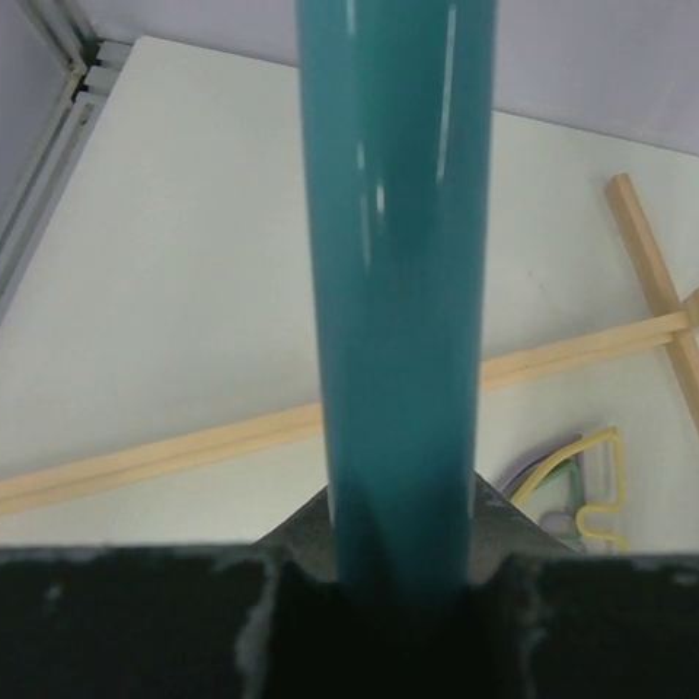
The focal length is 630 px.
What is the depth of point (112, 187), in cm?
52.1
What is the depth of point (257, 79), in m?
0.556
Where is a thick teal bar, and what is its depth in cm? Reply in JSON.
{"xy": [398, 57], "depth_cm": 5.0}
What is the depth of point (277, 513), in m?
0.444
